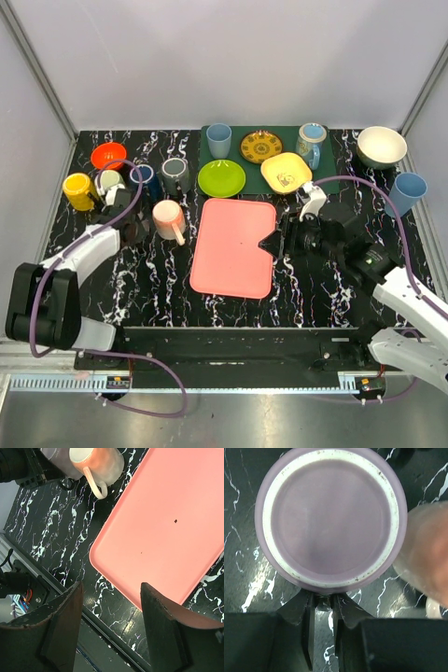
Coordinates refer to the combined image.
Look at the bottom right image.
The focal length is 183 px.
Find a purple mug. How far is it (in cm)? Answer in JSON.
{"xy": [329, 518], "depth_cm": 9.1}
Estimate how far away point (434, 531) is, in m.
0.121
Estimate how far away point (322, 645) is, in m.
0.211
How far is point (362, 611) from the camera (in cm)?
8.4
